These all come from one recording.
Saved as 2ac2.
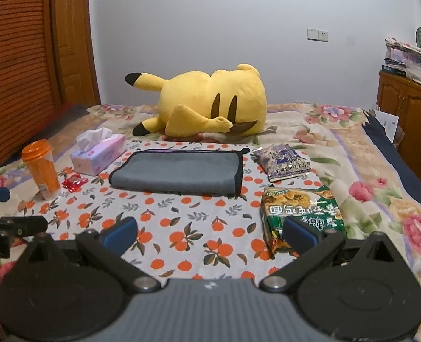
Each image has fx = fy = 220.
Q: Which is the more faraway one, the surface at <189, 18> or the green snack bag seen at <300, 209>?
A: the surface at <189, 18>
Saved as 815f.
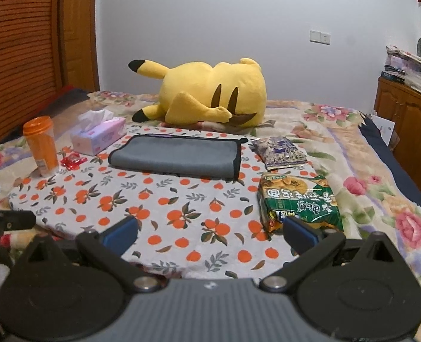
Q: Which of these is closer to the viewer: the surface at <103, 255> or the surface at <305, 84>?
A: the surface at <103, 255>
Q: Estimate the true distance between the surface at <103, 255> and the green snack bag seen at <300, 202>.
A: approximately 32.9 centimetres
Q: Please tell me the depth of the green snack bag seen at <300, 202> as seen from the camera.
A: approximately 34.0 centimetres
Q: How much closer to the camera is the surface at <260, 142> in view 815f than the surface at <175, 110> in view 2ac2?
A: 8.4 centimetres
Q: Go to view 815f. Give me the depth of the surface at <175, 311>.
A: approximately 4.5 centimetres
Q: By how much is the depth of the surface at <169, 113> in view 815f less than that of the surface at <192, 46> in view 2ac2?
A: 87.3 centimetres
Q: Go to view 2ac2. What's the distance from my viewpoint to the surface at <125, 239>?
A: approximately 10.8 centimetres
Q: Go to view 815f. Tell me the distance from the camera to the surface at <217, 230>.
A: approximately 33.9 centimetres
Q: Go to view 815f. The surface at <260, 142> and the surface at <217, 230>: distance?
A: approximately 30.0 centimetres
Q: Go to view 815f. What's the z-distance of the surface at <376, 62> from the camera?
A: approximately 128.4 centimetres
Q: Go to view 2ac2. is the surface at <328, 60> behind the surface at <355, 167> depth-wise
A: yes
